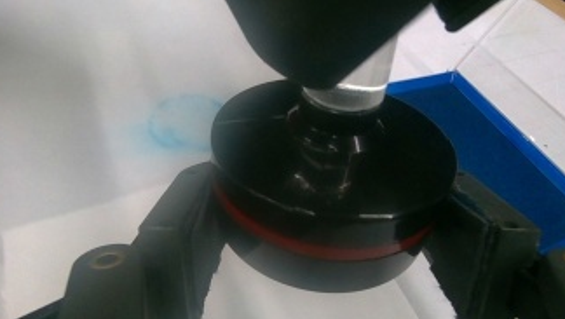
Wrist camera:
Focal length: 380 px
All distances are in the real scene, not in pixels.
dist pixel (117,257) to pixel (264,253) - 2.8 cm
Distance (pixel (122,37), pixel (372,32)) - 25.1 cm
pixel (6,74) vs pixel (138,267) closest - pixel (138,267)
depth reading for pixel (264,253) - 7.9 cm
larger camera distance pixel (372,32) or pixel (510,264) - pixel (510,264)
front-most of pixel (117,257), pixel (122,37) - pixel (117,257)
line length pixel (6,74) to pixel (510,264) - 25.9 cm
